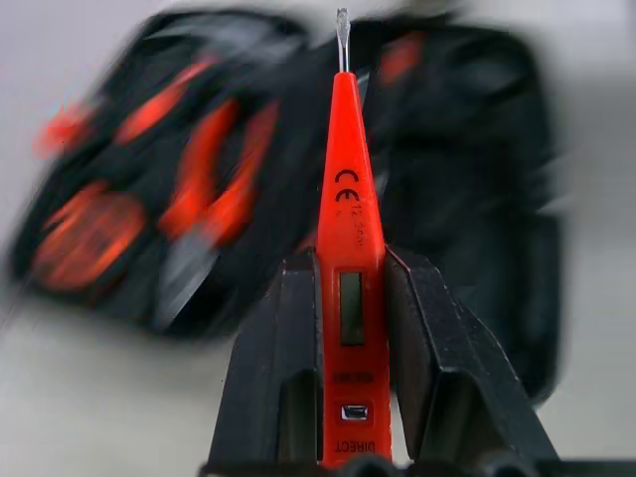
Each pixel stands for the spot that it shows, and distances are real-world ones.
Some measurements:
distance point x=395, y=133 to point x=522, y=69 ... 9.7 cm
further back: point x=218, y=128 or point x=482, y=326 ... point x=218, y=128
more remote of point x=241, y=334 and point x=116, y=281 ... point x=116, y=281
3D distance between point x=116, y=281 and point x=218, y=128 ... 10.8 cm
